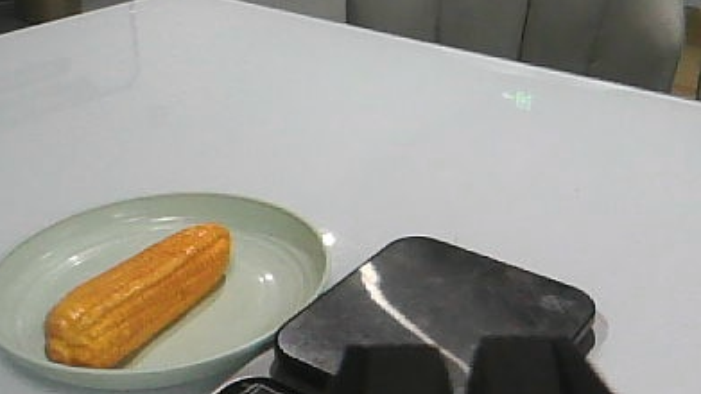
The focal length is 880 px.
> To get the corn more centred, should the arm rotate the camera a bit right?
No
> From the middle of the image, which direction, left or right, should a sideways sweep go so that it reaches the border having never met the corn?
Right
